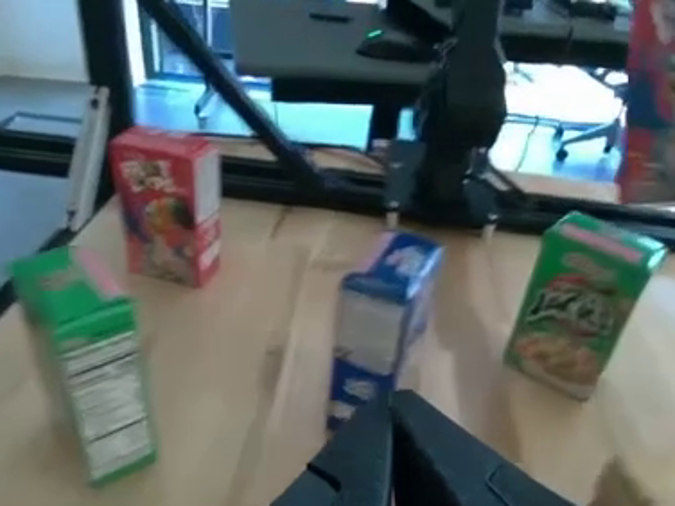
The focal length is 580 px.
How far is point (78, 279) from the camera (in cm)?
30.1
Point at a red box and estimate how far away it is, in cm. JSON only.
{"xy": [166, 162], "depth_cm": 45.2}
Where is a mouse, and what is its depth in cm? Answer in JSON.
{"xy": [392, 45], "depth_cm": 95.0}
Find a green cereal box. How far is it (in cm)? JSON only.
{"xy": [596, 266], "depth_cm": 39.0}
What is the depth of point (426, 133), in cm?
60.7
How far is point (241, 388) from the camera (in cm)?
42.0
